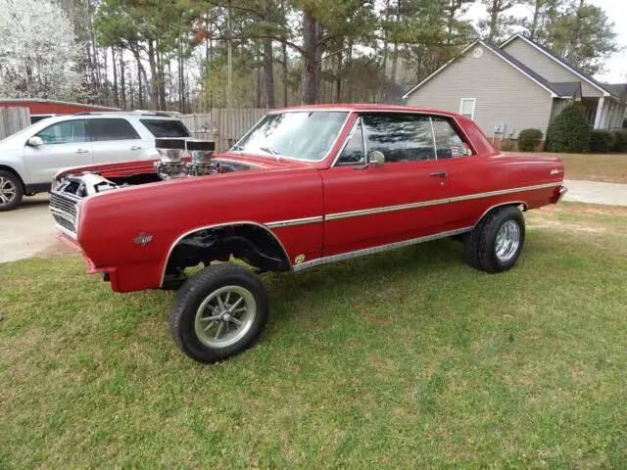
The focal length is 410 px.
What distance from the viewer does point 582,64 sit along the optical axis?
119ft

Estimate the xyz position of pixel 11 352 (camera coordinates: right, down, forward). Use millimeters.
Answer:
(-2263, 876, 3072)

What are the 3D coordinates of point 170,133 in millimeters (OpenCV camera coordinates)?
(-3085, -2195, 8883)

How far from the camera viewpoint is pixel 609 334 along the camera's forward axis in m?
3.47

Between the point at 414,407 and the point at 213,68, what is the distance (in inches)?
629

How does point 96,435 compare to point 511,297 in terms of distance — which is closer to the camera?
point 96,435

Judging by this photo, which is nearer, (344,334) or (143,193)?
(143,193)

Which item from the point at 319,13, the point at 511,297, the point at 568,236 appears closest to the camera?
the point at 511,297

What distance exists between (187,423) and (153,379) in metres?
0.53

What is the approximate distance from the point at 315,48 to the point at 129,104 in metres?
36.0

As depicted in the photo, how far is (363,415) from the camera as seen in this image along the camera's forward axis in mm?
2531

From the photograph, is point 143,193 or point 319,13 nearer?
point 143,193

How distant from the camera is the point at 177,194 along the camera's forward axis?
2.69m

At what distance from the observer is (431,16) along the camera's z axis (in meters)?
13.0

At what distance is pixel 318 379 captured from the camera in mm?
2854

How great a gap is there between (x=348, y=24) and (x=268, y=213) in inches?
448

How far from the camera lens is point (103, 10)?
24.8 m

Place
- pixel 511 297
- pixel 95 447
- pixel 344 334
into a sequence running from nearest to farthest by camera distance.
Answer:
pixel 95 447 < pixel 344 334 < pixel 511 297

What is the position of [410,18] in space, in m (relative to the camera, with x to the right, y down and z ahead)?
(3.10, -6.91, 13.06)

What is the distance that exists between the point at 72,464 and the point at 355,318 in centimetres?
228

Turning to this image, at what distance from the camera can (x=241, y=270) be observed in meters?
3.00

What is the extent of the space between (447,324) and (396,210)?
1108 mm

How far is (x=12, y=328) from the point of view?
337 cm
